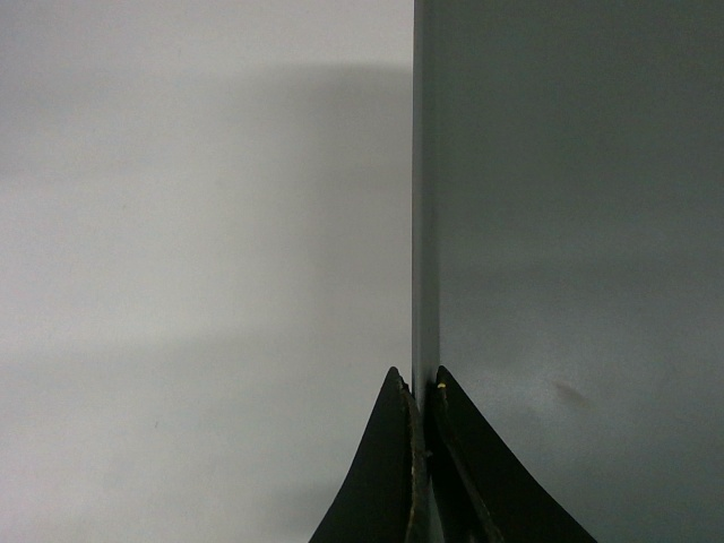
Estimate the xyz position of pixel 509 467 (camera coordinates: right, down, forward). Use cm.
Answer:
(2.1, 2.9, 7.0)

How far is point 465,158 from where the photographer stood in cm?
12.9

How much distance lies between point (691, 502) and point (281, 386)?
15.7 centimetres

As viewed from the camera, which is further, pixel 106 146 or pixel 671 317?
pixel 106 146

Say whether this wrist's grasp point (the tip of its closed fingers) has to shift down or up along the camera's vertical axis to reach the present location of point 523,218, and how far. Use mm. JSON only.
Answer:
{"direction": "up", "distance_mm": 39}

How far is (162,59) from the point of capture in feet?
0.911

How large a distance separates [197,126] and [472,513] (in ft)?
0.848

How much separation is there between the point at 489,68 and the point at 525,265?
62mm

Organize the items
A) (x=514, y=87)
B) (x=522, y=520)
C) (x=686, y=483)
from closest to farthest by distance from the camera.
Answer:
(x=522, y=520), (x=686, y=483), (x=514, y=87)

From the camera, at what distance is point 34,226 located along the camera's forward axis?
23.7 cm

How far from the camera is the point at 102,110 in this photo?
265mm

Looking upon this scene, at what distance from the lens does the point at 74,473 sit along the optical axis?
19.4 cm

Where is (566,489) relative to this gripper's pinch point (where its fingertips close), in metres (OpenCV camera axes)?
(0.034, 0.024, 0.000)

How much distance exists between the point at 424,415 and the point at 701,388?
7.6cm

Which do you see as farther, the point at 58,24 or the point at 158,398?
the point at 58,24

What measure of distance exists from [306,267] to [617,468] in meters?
0.164

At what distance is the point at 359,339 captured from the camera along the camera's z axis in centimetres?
21.8

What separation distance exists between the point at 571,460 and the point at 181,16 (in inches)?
12.89

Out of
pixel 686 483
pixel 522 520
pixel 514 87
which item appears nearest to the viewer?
pixel 522 520

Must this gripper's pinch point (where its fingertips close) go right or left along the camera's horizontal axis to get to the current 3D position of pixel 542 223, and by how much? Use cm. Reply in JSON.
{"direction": "right", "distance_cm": 3.6}

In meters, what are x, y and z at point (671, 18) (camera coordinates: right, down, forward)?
(0.096, -0.085, 0.147)

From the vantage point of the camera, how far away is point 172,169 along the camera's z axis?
25.0 cm

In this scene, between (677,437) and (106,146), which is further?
(106,146)

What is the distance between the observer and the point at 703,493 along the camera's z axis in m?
0.106

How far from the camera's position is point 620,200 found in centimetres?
12.2

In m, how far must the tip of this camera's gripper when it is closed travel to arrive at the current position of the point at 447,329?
0.024

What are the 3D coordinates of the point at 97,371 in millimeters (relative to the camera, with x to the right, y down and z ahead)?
(-129, 42, 211)
